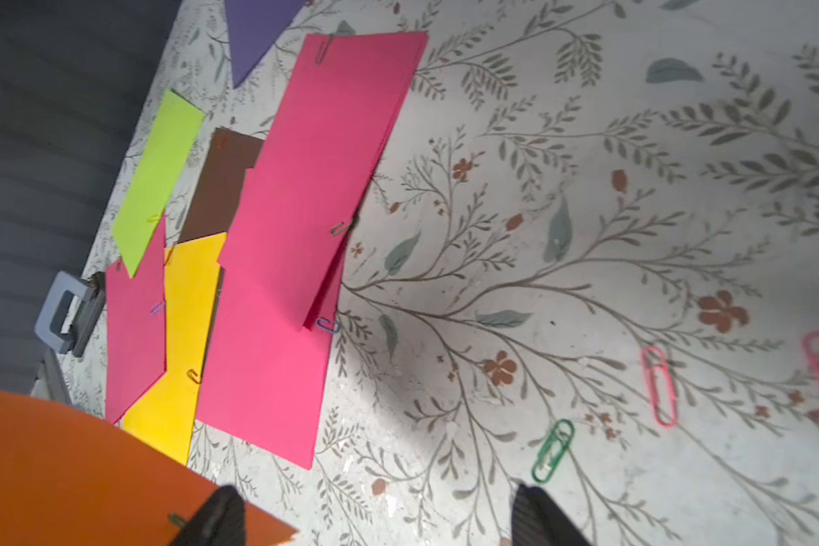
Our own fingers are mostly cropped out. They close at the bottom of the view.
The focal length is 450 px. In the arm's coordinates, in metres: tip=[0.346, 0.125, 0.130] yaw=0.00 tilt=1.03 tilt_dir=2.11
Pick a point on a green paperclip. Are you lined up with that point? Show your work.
Green paperclip: at (558, 440)
Where the gripper would land if lowered straight down: (581, 480)
Error right in the image ≈ -0.007 m
Error up in the image ≈ 0.014 m
Image right, in the arm's axes = (cos(yaw), sin(yaw)) = (cos(0.00), sin(0.00)) = (1.000, 0.000)
Image up, in the arm's axes = (-sin(yaw), cos(yaw)) = (0.000, 1.000)
Move = error right × image right + error up × image up = -0.007 × (1.000, 0.000) + 0.014 × (0.000, 1.000) = (-0.007, 0.014) m
Goal = tip + move = (0.346, 0.125) + (-0.007, 0.014) = (0.339, 0.139) m
Distance to move = √((-0.007)² + 0.014²) = 0.016 m
Lined up (within 0.02 m)? 0.016 < 0.02, so yes
